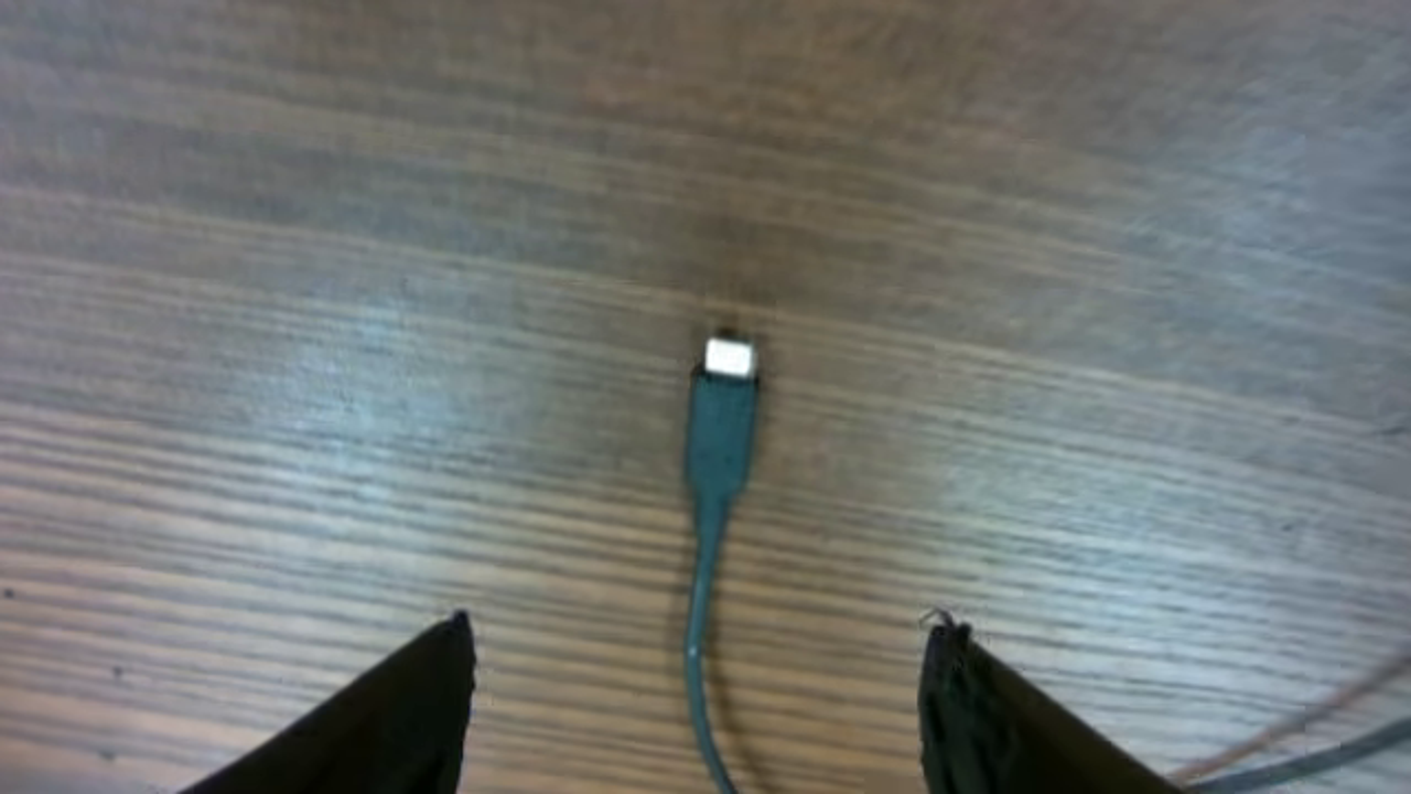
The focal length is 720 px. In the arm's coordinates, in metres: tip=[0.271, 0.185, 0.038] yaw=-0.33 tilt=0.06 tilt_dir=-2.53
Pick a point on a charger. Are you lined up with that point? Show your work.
Charger: at (722, 424)
Going straight down, the gripper lands at: (708, 464)
Gap right in the picture ≈ 0.003 m
Gap up in the picture ≈ 0.009 m
Picture right, in the arm's axes = (cos(yaw), sin(yaw)) = (cos(-0.33), sin(-0.33)) = (0.946, -0.324)
Picture up, in the arm's axes = (-sin(yaw), cos(yaw)) = (0.324, 0.946)
Move = gap right × picture right + gap up × picture up = 0.003 × (0.946, -0.324) + 0.009 × (0.324, 0.946) = (0.006, 0.008) m
Target = tip + move = (0.271, 0.185) + (0.006, 0.008) = (0.277, 0.193) m
Length of the move = √(0.006² + 0.008²) = 0.010 m
Lined up (within 0.02 m)? 0.010 < 0.02, so yes
